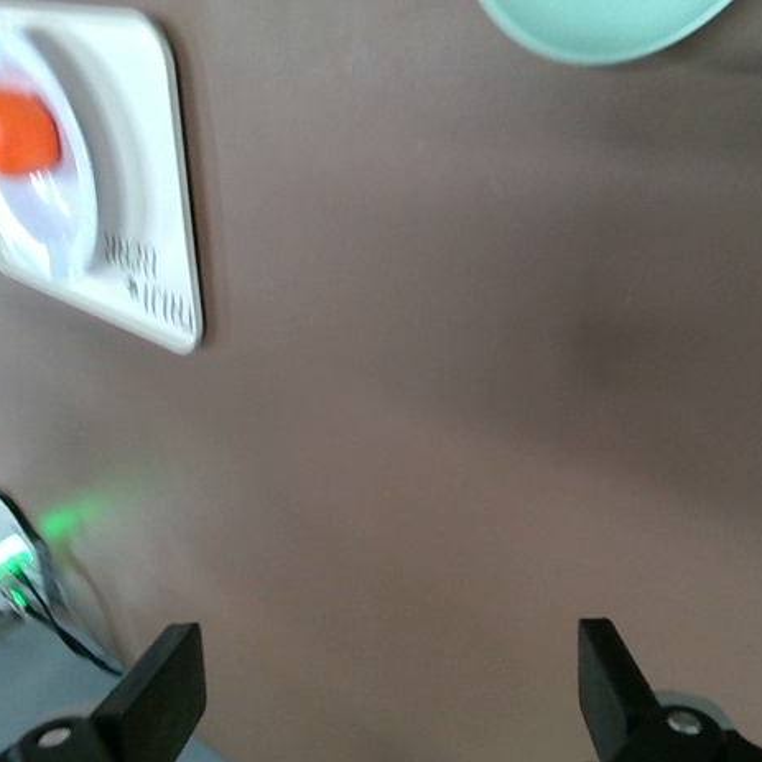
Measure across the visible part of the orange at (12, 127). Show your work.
Real size ≈ 7.0 cm
Endpoints: (12, 91), (12, 175)
Size in pixels = 175 - 91 = 84 px
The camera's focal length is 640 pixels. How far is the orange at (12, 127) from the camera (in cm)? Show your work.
Distance from the camera = focal length · real size / size in pixels = 640 · 7.0 / 84 = 53.3 cm
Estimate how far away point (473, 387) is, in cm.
42.3
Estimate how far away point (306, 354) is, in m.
0.505
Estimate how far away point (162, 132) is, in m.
0.501
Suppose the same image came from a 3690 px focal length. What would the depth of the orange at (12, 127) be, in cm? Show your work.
Distance from the camera = focal length · real size / size in pixels = 3690 · 7.0 / 84 = 307.5 cm
